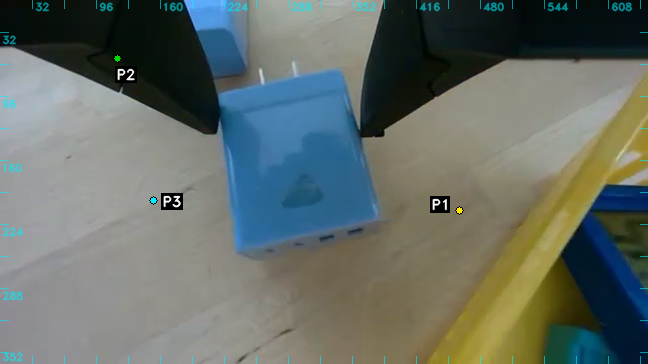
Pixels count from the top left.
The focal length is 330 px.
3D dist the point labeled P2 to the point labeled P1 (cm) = 11.2
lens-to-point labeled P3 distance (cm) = 13.1
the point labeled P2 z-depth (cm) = 6.0
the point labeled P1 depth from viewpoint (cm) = 12.0
